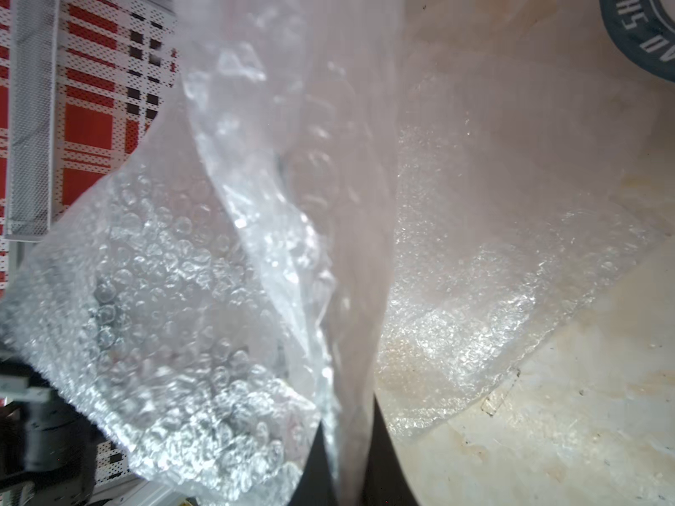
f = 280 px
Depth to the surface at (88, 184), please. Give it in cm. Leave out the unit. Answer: 58.2
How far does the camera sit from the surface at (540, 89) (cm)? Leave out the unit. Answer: 24.5
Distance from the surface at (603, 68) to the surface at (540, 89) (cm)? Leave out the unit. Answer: 4.2
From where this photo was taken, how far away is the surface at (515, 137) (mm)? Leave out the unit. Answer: 257
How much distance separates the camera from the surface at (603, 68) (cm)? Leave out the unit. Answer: 21.1
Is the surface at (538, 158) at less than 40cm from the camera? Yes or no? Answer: Yes.
